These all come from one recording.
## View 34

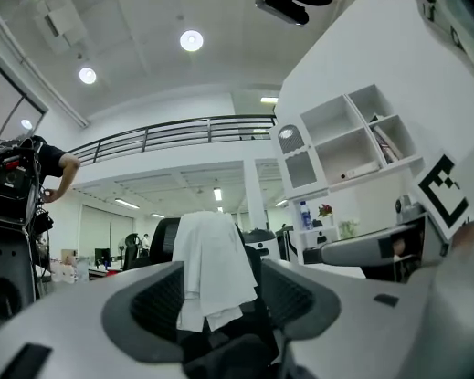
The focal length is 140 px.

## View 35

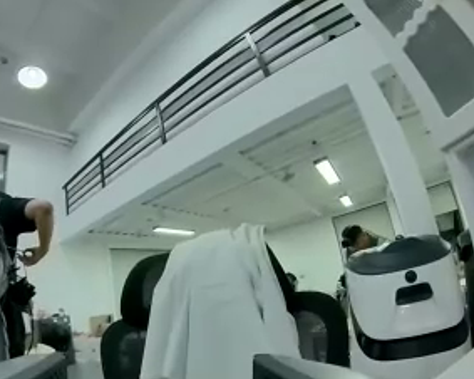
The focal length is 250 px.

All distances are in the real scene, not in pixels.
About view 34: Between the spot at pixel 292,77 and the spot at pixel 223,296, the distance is 10.0 feet.
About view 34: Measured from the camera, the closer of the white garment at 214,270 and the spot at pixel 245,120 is the white garment at 214,270.
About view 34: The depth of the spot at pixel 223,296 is 1.1 feet.
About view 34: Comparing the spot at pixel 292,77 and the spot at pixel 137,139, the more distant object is the spot at pixel 137,139.
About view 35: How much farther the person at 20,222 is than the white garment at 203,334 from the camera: 1.5 feet.
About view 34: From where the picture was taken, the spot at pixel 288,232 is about 5.6 feet away.
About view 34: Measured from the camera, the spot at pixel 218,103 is 10.9 feet away.
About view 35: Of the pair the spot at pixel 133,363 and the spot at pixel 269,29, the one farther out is the spot at pixel 269,29.
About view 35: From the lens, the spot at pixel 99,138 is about 12.7 feet away.
